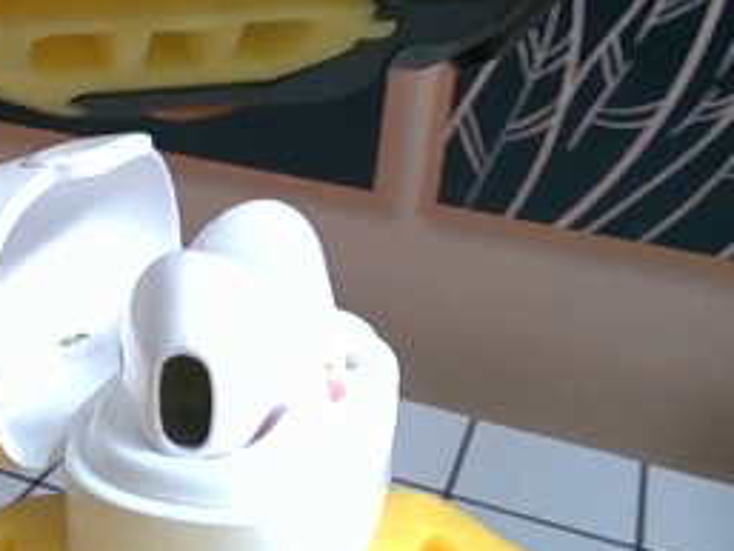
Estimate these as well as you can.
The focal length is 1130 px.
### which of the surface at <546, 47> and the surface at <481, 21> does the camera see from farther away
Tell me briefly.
Looks like the surface at <546, 47>.

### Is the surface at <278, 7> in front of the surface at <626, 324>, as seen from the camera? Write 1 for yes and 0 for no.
1

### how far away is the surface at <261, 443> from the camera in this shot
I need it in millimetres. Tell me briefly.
72mm from the camera.

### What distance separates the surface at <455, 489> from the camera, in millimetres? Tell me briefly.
It's about 656mm away.

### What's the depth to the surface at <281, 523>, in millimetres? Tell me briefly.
Depth: 71mm.

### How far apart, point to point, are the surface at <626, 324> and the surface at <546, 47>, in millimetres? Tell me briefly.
Around 185mm.

